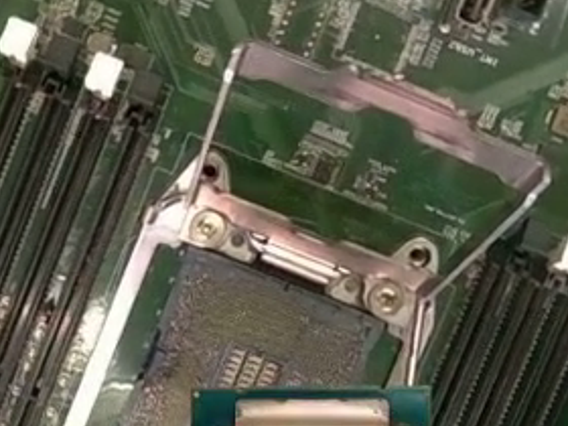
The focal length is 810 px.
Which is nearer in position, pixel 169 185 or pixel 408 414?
pixel 408 414

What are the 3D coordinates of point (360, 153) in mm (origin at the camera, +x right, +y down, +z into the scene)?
(19, -15, 200)

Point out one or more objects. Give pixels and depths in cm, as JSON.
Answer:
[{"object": "green motherboard", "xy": [329, 19], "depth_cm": 19.7}, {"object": "open socket", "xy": [238, 349], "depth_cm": 19.9}]

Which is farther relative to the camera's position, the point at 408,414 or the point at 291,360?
the point at 291,360

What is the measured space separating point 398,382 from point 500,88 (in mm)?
78

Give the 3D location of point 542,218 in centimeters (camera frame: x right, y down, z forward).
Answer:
(6.5, 0.1, 20.4)

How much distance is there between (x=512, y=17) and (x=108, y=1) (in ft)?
0.325

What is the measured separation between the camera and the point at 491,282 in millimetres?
200

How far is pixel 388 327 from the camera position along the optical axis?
202 mm

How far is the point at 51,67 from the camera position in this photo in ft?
0.582

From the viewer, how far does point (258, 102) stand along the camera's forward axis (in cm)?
19.8

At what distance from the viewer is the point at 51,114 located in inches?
7.49

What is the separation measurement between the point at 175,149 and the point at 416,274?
0.066 meters

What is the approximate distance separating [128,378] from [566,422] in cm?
10.9

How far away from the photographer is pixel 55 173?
0.196 metres

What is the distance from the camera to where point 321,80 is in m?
0.194

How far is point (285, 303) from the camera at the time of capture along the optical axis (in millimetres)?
198
